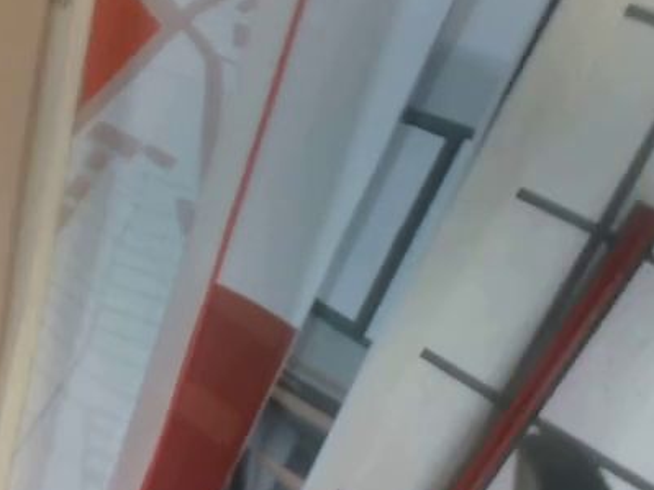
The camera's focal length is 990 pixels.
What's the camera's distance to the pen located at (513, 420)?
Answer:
207 millimeters
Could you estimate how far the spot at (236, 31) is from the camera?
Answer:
185 millimeters
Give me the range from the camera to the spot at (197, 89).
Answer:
188 millimeters
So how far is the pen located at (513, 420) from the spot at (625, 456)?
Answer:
23 millimeters
